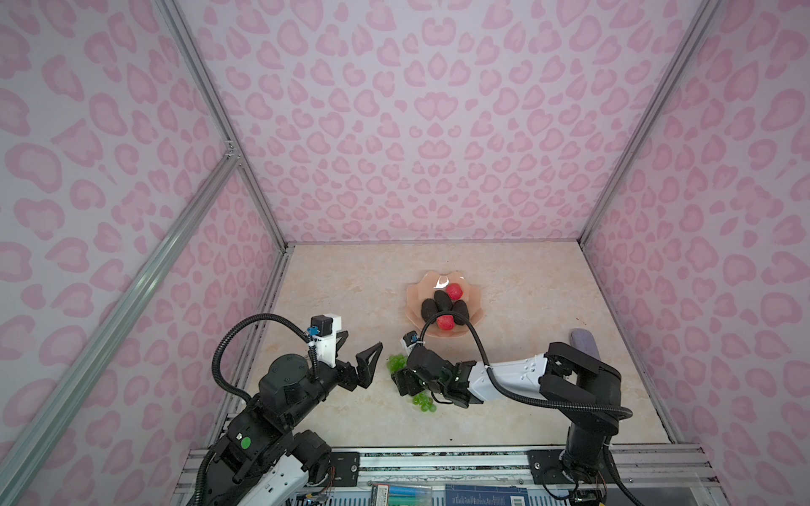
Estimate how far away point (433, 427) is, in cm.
81.4
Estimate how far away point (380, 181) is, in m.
1.069
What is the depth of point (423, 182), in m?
1.071
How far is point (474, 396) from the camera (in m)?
0.628
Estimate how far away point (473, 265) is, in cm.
115.3
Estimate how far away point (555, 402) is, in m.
0.475
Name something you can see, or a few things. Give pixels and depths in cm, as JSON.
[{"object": "diagonal aluminium frame bar", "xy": [228, 156], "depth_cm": 92.1}]
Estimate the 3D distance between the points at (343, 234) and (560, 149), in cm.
81.7
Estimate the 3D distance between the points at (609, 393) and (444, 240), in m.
0.869
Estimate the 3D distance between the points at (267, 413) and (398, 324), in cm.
53.6
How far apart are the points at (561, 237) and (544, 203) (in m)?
0.198
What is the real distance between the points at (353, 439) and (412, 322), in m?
0.342
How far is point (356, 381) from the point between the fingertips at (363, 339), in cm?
9.7
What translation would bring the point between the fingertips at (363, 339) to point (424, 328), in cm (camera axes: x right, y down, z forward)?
13.1, -0.1, 12.0
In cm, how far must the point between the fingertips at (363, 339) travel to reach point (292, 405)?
20.4
